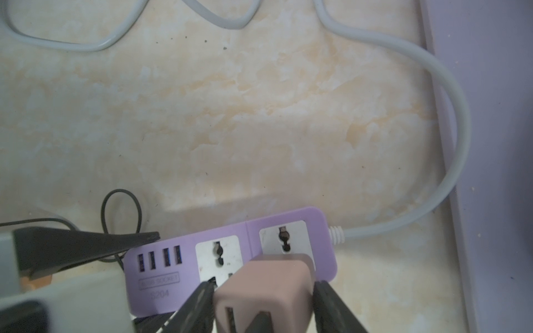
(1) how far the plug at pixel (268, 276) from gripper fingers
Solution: 12 mm
